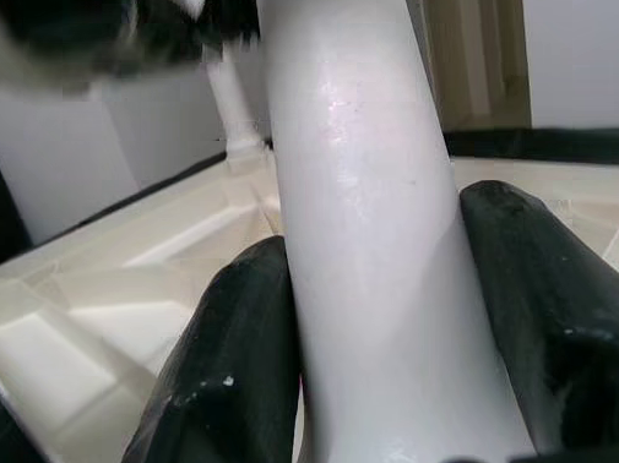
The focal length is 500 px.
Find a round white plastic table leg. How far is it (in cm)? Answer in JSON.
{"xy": [406, 382], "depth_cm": 7.1}
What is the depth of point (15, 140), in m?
0.807
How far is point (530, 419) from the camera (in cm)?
6.5
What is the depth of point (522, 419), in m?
0.070
